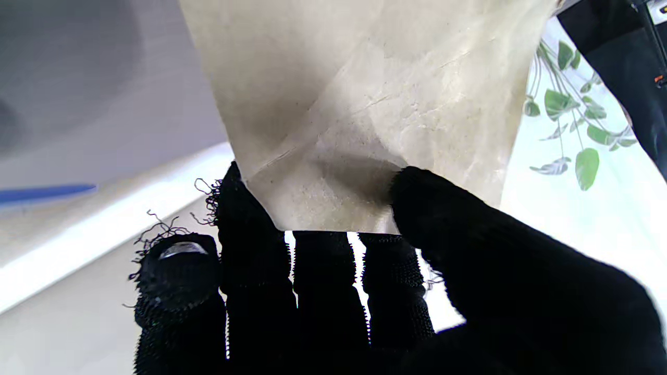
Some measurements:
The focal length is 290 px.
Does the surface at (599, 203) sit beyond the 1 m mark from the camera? No.
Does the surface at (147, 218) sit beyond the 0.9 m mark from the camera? No.
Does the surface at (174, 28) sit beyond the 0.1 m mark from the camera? Yes.
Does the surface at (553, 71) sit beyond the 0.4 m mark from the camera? Yes.
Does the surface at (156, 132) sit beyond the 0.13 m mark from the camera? Yes.
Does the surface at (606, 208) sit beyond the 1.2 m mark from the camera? No.
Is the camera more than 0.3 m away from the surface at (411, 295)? No.
